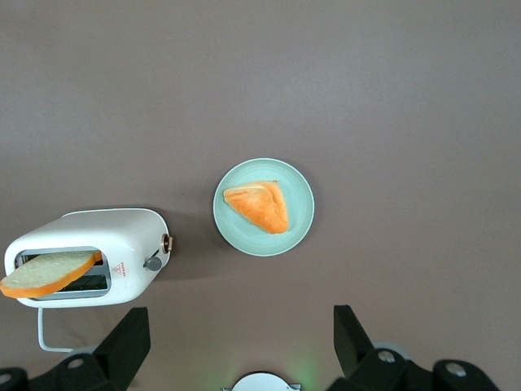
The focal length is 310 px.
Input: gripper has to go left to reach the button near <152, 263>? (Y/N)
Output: Y.
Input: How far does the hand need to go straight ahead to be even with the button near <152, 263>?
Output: 34.5 centimeters.
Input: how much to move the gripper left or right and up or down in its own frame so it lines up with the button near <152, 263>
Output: Left 17.4 centimeters and down 10.2 centimeters.
